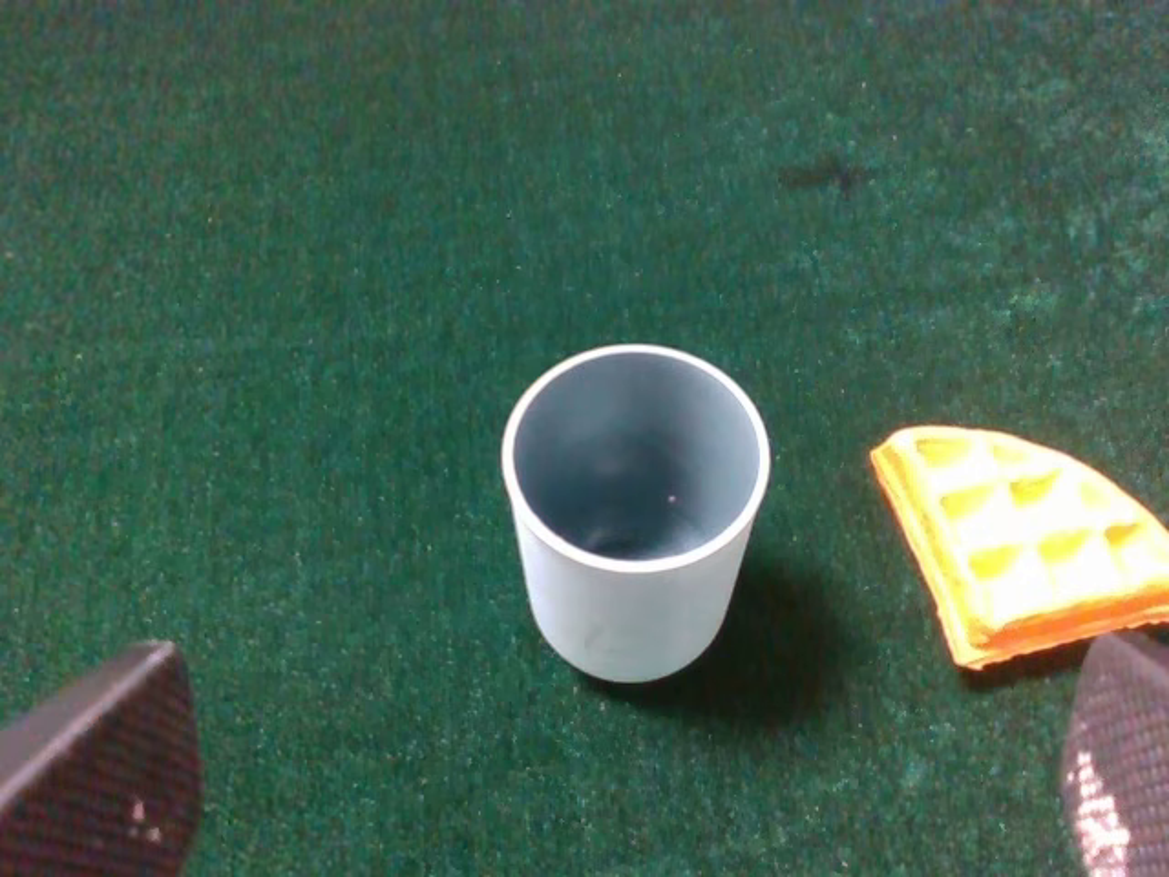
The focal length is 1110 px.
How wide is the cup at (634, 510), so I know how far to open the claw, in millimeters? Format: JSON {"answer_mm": 68}
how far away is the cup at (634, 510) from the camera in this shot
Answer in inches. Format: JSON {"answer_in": 15.0}
